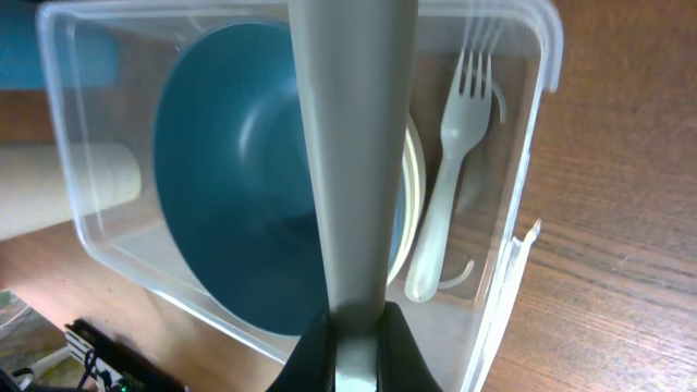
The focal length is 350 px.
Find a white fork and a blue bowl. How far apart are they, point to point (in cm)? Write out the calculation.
White fork: pixel (468, 107), depth ≈ 21.3 cm
Blue bowl: pixel (231, 154), depth ≈ 25.5 cm
Offset across the image ≈ 15.9 cm
Depth offset = 25.5 − 21.3 = 4.2 cm
Total distance = √(offset across the image² + depth offset²) = √(15.9² + 4.2²) = 16.4 cm
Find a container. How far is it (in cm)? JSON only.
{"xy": [102, 113], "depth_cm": 28.5}
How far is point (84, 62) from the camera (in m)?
0.266
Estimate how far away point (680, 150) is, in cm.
16.9
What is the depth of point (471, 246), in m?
0.231
